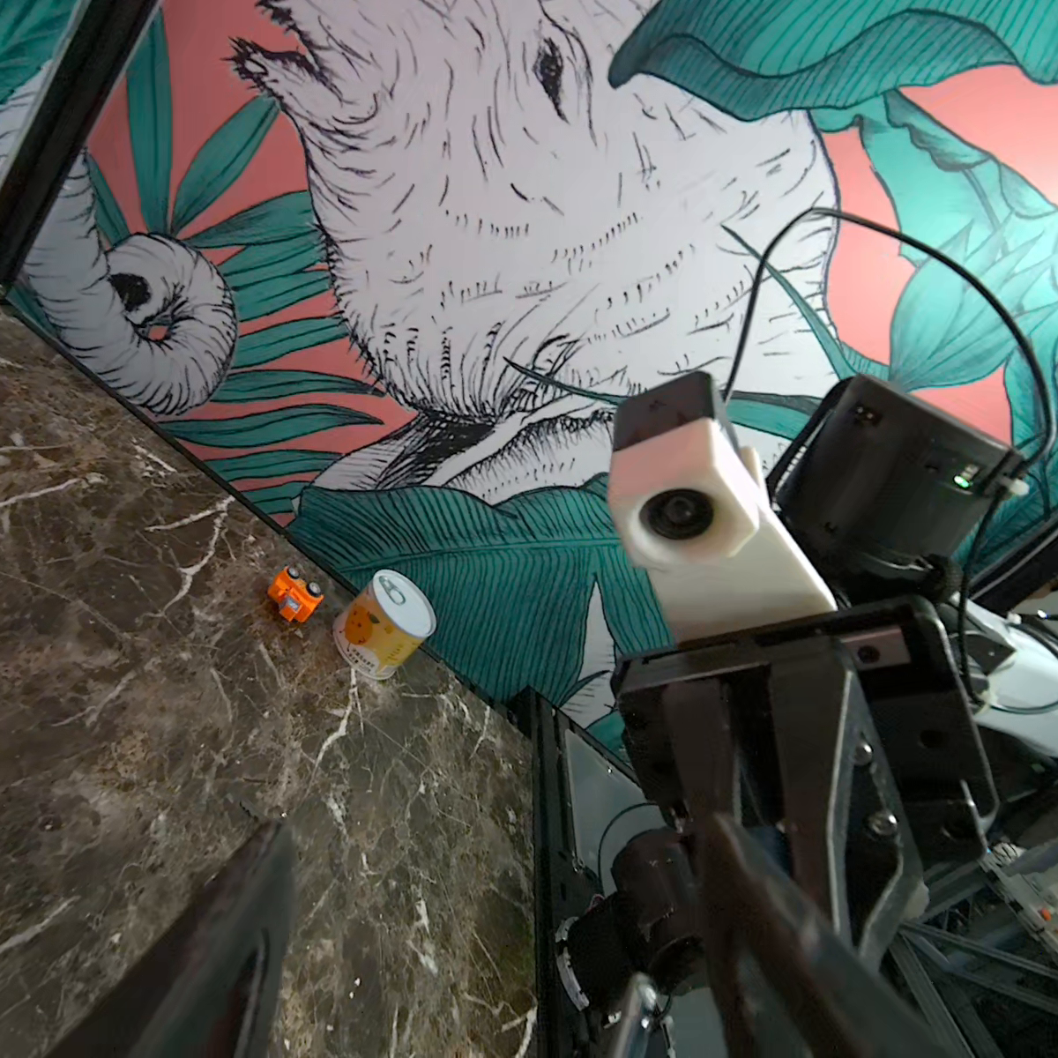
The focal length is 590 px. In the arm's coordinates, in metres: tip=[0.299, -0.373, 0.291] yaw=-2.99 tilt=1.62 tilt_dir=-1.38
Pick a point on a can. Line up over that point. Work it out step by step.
Can: pixel (387, 622)
Going straight down, the gripper lands: below the image
Error right in the image ≈ 0.065 m
Error up in the image ≈ 0.389 m
Image right, in the arm's axes = (cos(yaw), sin(yaw)) = (cos(-2.99), sin(-2.99)) = (-0.989, -0.151)
Image up, in the arm's axes = (-sin(yaw), cos(yaw)) = (0.151, -0.989)
Move = error right × image right + error up × image up = 0.065 × (-0.989, -0.151) + 0.389 × (0.151, -0.989) = (-0.006, -0.395) m
New position = tip + move = (0.299, -0.373) + (-0.006, -0.395) = (0.293, -0.768) m
Distance to move = √((-0.006)² + (-0.395)²) = 0.395 m
Lined up to begin with (within 0.02 m)? 0.395 ≥ 0.02, so no
